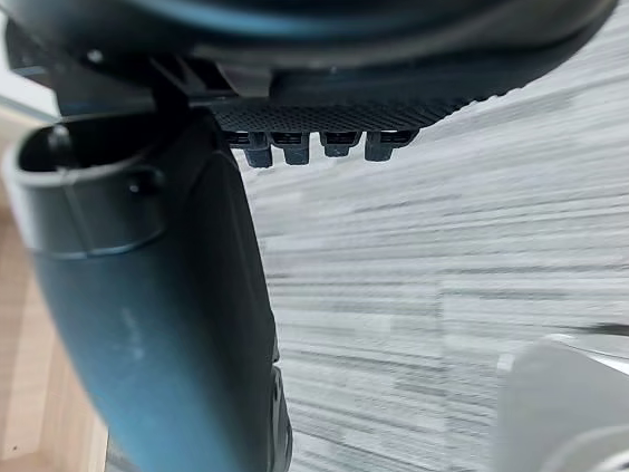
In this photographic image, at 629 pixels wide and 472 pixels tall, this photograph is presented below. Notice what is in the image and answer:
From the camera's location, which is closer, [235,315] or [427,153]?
[235,315]

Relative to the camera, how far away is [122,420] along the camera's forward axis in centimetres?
6.3

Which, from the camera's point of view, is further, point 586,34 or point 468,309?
point 468,309

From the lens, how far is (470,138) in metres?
0.596

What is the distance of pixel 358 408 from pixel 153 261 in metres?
0.690

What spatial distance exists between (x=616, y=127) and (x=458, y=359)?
16.55 inches

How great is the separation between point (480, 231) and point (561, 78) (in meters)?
0.275

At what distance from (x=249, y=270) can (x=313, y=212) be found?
2.397 ft

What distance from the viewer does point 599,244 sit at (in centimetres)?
45.5

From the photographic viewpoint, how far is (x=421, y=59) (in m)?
0.048

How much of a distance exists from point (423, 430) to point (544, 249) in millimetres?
355

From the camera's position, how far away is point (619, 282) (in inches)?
17.09

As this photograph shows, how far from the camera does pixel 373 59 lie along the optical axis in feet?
0.156

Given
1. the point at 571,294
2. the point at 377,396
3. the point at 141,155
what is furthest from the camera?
the point at 377,396

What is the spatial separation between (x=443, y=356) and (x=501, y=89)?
58.2 cm

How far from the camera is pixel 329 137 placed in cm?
11.0

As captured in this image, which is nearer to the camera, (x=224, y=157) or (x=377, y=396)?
(x=224, y=157)

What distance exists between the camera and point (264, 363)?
7.5 centimetres

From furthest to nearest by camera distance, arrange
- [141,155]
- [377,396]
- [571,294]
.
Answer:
1. [377,396]
2. [571,294]
3. [141,155]

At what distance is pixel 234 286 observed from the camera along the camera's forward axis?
0.205 feet

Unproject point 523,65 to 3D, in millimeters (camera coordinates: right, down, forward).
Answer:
(33, -27, 50)

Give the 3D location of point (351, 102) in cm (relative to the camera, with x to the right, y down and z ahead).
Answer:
(0.7, -2.6, 6.3)

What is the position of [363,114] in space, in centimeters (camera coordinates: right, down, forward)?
(1.1, -2.6, 7.2)
